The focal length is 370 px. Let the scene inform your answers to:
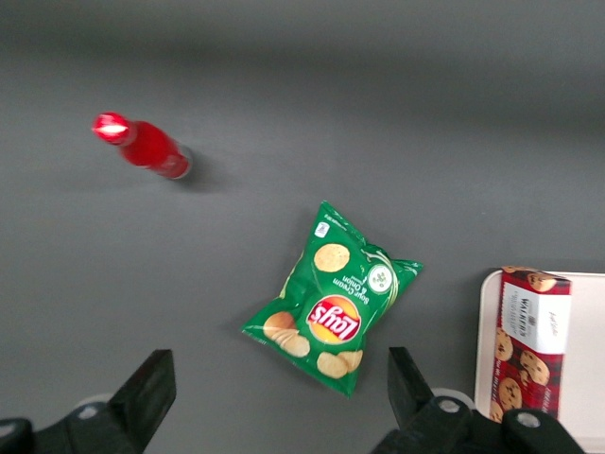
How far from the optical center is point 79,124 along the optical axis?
0.505 metres

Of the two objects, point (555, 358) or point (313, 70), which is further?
point (313, 70)

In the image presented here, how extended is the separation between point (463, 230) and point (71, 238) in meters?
0.557

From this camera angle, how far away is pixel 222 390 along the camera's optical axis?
0.521 metres

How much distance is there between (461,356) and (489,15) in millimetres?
499

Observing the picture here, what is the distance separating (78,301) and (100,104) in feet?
0.903

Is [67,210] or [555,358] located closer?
[555,358]

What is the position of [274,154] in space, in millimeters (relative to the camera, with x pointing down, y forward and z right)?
(-109, 518, -43)

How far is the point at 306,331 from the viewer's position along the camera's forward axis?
0.450m

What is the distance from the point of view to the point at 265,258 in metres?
0.520

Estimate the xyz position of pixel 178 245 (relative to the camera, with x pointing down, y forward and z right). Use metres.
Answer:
(0.019, 0.514, -0.178)

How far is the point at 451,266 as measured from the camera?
0.533 m

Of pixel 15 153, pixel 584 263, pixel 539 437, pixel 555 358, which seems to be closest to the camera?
pixel 539 437

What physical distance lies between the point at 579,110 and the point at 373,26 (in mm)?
328

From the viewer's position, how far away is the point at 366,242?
1.607ft

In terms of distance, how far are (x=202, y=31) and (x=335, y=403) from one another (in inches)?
22.08

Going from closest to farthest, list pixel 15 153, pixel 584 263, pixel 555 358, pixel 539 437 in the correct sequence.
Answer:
pixel 539 437 → pixel 555 358 → pixel 15 153 → pixel 584 263

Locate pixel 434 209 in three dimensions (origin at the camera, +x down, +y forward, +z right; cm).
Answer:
(-3.3, 53.0, 18.7)

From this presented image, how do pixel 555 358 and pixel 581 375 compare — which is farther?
pixel 581 375

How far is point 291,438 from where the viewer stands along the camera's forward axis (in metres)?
0.527

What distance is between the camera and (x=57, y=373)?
20.02 inches

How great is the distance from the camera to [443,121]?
52.9cm

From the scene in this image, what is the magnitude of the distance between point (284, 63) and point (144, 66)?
19.5 cm
